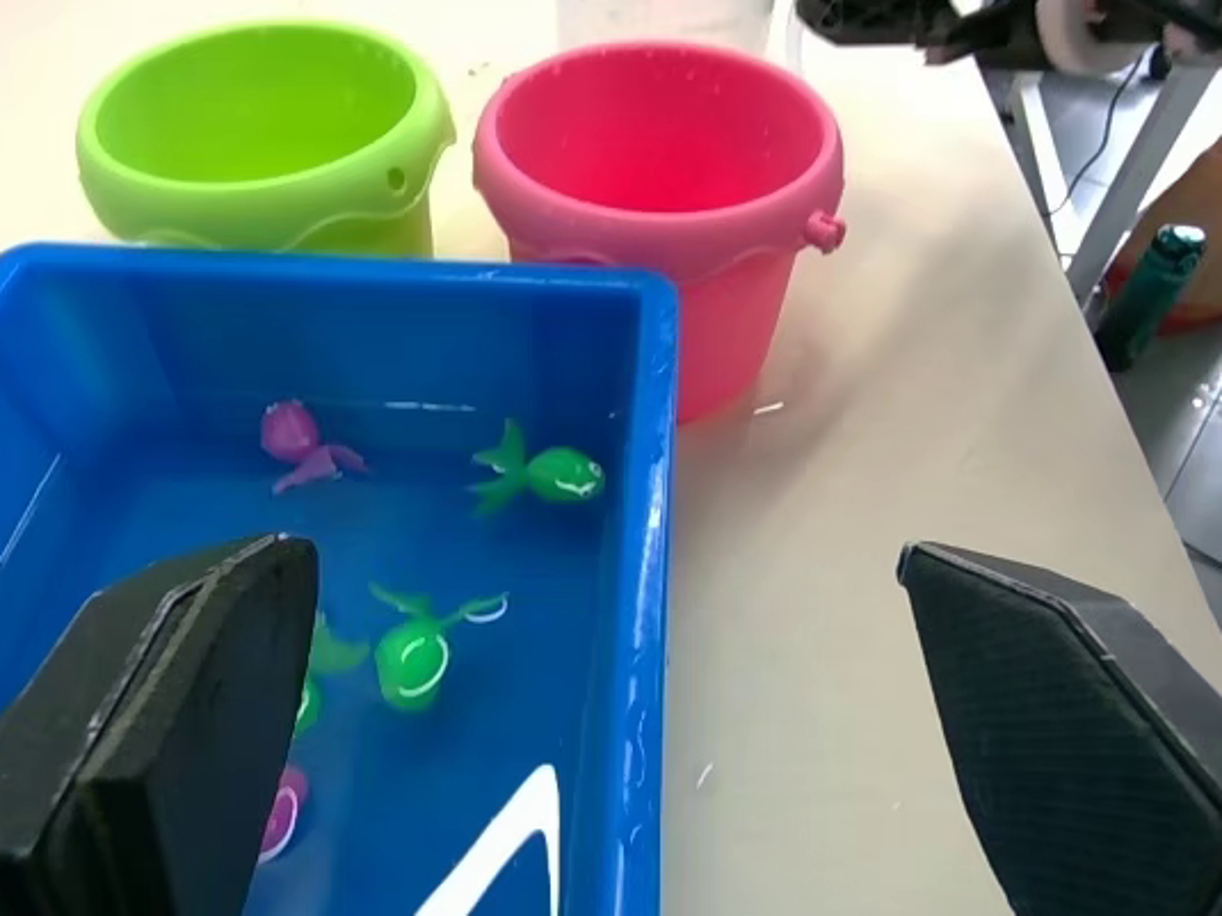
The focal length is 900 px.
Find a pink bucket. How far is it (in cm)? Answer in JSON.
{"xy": [674, 158], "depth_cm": 31.8}
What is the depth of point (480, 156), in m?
0.264
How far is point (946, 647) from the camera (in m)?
0.093
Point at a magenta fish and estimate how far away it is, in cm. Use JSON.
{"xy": [291, 428], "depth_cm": 27.4}
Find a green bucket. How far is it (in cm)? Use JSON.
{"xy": [259, 135], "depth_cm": 32.1}
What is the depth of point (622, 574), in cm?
19.0
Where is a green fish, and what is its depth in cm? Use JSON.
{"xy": [558, 473], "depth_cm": 26.1}
